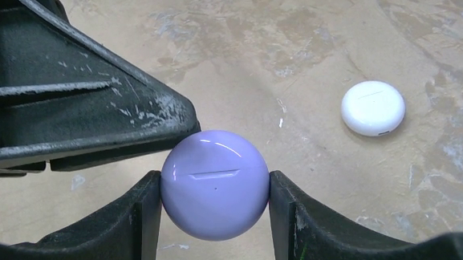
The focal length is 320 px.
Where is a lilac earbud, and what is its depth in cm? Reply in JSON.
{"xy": [214, 187], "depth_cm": 13.2}
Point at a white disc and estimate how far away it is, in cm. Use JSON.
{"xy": [372, 103], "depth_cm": 25.7}
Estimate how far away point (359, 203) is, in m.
0.247
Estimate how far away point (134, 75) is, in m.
0.120
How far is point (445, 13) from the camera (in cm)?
29.9
